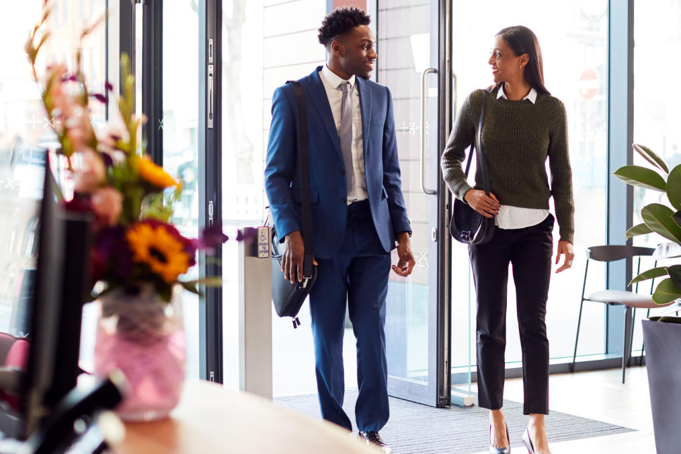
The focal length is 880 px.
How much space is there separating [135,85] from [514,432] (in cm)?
229

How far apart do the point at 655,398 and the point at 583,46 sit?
315 cm

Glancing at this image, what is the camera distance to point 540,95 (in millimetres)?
3375

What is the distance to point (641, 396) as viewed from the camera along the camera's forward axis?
15.6 feet

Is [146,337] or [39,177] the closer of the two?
[39,177]

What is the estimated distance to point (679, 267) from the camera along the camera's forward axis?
10.6 ft

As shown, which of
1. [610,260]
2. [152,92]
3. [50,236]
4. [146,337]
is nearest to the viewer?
[50,236]

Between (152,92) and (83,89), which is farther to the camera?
(152,92)

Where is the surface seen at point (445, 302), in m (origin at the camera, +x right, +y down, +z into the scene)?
(0.53, 0.38, 4.43)

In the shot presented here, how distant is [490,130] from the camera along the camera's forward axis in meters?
3.35

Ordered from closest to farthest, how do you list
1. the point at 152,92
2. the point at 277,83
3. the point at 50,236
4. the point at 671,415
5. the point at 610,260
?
1. the point at 50,236
2. the point at 671,415
3. the point at 152,92
4. the point at 610,260
5. the point at 277,83

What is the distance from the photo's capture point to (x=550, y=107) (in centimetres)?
335

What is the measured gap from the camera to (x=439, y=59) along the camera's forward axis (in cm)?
439

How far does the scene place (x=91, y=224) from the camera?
62 cm

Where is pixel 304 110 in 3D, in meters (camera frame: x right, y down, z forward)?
(-0.13, -0.43, 3.24)

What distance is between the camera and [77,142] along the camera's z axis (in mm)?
865

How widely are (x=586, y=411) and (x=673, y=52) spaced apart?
2.88 meters

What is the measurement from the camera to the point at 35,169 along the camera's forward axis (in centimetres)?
68

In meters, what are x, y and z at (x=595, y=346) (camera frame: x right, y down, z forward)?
(1.70, 0.80, 5.86)

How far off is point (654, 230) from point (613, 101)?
261 cm

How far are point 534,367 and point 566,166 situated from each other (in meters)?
0.78

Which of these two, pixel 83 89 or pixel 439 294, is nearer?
pixel 83 89

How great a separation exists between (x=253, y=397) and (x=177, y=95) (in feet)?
10.2
